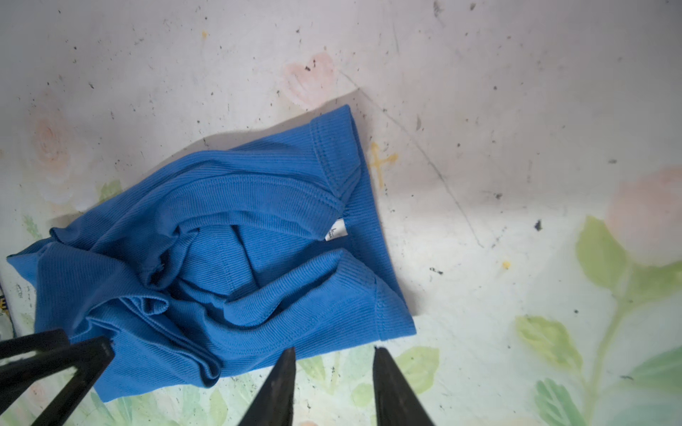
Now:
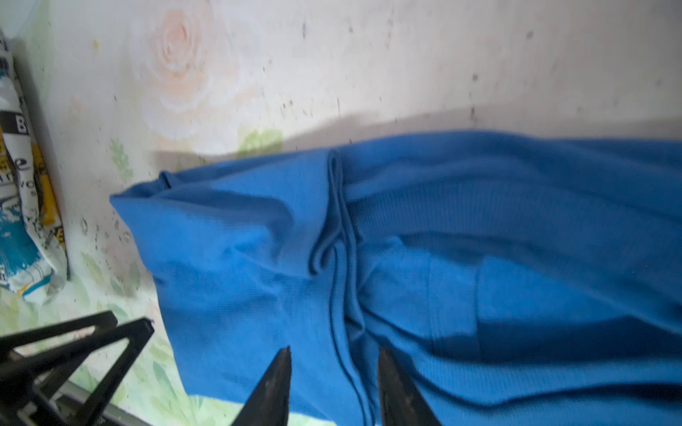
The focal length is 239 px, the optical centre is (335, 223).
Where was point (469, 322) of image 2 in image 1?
[247, 273]
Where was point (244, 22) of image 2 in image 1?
[81, 118]
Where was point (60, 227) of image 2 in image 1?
[2, 297]
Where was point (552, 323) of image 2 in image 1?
[289, 259]
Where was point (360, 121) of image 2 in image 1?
[156, 161]
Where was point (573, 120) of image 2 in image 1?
[247, 133]
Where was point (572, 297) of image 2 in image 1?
[290, 237]
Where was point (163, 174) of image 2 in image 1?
[53, 230]
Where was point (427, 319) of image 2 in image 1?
[226, 280]
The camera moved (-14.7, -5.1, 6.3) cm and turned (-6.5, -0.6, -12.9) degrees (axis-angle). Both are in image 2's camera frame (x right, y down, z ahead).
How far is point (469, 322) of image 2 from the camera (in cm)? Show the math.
Match in image 1: (247, 273)
Lens distortion: small, but non-square pixels can throw off triangulation
Depth by eye ~ 13.2 cm
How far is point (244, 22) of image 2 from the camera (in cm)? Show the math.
Match in image 1: (81, 118)
Lens distortion: small, but non-square pixels can throw off triangulation
Depth by eye ~ 14.3 cm
